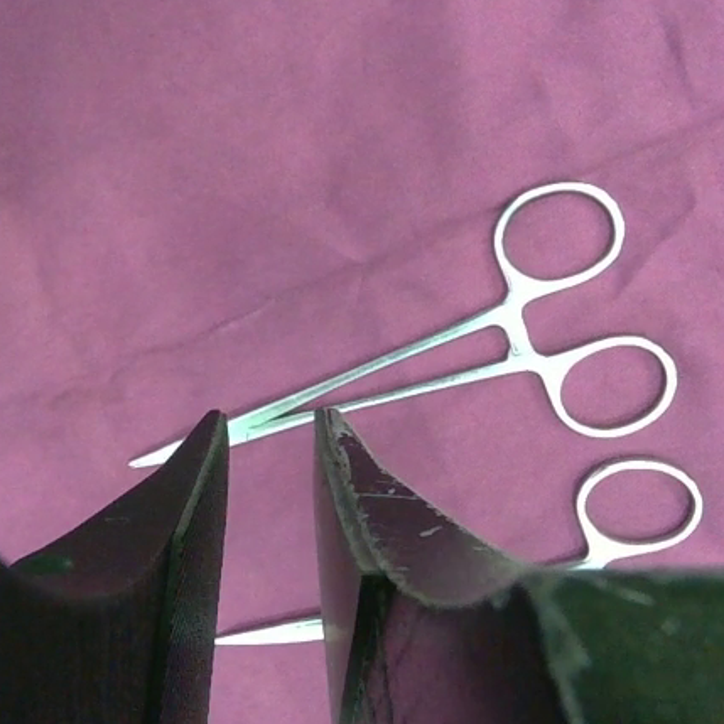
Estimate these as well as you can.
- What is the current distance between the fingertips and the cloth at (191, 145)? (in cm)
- Roughly 9.6 centimetres.
